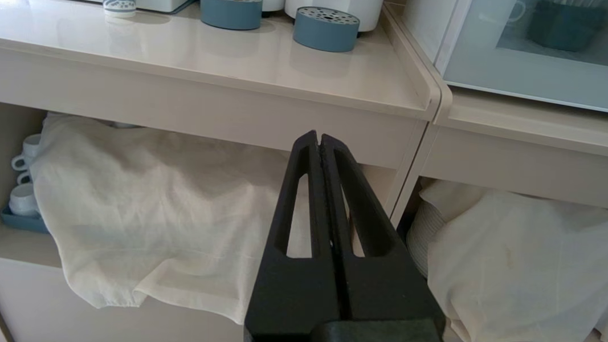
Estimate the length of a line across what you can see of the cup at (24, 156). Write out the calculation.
Real span ≈ 10.7 cm
Endpoints: (16, 170), (39, 133)
Apparent span = sqrt((39 - 16)^2 + (170 - 133)^2) = 44 px
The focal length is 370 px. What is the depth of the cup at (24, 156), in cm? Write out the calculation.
Depth = focal length * real span / apparent span = 370 * 10.7 / 44 = 90.0 cm
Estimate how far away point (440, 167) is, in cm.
56.2
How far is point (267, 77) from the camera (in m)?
0.526
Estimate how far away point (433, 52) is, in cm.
61.0
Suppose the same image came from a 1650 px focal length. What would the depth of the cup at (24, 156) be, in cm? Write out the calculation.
Depth = focal length * real span / apparent span = 1650 * 10.7 / 44 = 401.2 cm
